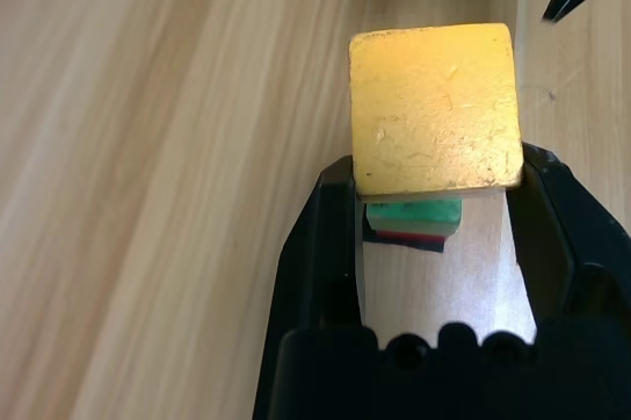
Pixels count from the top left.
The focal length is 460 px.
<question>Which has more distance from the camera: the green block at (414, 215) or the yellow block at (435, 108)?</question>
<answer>The green block sits farther back.</answer>
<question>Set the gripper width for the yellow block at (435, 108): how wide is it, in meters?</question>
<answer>Somewhere near 0.040 m.</answer>
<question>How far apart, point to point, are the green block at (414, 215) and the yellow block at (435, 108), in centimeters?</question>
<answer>9.6 cm or so.</answer>
